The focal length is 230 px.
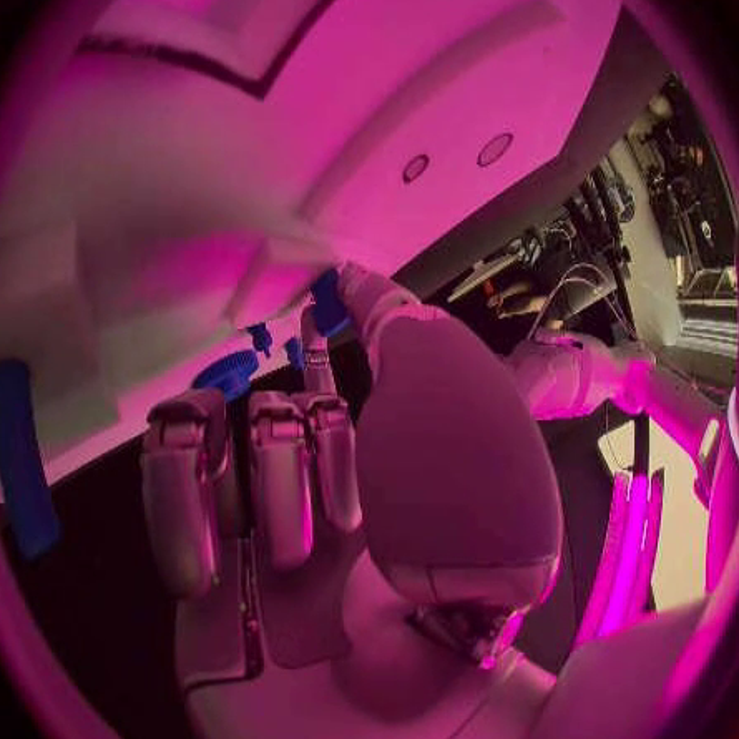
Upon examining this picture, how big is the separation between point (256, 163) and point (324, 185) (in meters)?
0.027

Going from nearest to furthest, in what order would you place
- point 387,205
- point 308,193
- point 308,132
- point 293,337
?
point 308,132, point 308,193, point 387,205, point 293,337

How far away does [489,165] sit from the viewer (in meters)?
0.099

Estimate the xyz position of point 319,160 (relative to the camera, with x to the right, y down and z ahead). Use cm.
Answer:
(-1.6, -5.6, 6.0)

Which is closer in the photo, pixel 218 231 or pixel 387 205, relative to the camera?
pixel 218 231

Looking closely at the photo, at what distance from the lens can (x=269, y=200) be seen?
0.063m

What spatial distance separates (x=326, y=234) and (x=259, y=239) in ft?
0.105

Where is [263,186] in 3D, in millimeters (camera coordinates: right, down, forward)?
(-33, -46, 57)

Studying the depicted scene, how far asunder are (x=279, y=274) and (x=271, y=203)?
1.34 inches

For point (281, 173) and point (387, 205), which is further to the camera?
point (387, 205)

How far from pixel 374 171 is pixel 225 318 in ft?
0.322

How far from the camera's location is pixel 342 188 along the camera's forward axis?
0.070m

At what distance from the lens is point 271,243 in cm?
8.1

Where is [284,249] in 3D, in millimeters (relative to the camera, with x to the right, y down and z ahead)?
(-36, -41, 86)

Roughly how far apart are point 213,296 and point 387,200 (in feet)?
0.290

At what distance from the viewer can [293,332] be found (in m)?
0.209

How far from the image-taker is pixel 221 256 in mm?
70

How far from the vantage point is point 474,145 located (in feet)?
0.248

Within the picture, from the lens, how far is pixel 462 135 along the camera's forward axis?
68 millimetres

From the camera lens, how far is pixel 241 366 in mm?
160

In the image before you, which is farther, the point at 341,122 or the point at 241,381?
the point at 241,381

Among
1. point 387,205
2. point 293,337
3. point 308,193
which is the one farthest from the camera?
point 293,337
